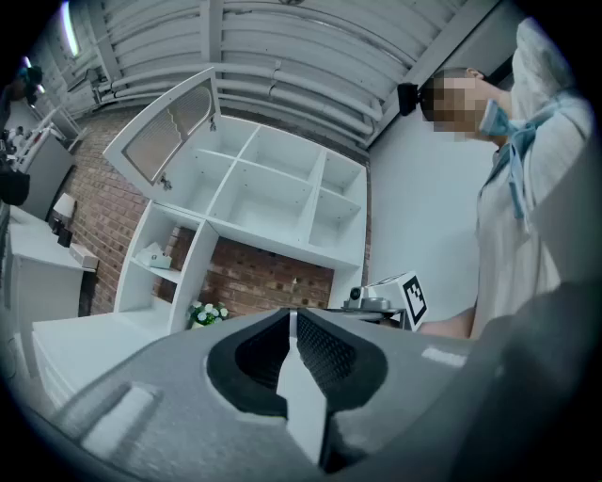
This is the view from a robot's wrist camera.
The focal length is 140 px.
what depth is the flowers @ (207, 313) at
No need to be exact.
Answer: about 20 inches
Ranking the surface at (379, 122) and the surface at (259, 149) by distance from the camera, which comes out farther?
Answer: the surface at (379, 122)
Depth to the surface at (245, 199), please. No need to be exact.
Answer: about 32 inches
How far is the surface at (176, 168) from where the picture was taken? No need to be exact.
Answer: about 20 inches
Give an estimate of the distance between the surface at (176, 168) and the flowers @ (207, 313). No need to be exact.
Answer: about 27 inches
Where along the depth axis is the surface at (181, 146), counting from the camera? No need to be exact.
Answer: about 19 inches
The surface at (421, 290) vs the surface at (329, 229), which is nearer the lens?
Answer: the surface at (421, 290)
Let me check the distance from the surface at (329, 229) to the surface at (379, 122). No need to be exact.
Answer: about 51 inches
